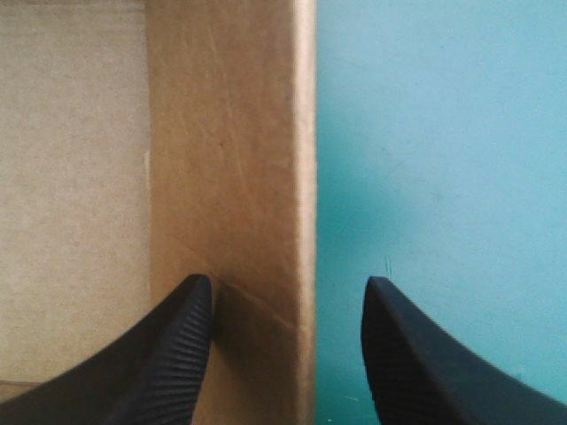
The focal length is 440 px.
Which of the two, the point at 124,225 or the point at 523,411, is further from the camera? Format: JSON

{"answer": "point at 124,225"}

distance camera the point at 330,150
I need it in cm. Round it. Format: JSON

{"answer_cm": 19}

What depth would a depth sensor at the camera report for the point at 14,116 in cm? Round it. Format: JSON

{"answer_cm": 19}

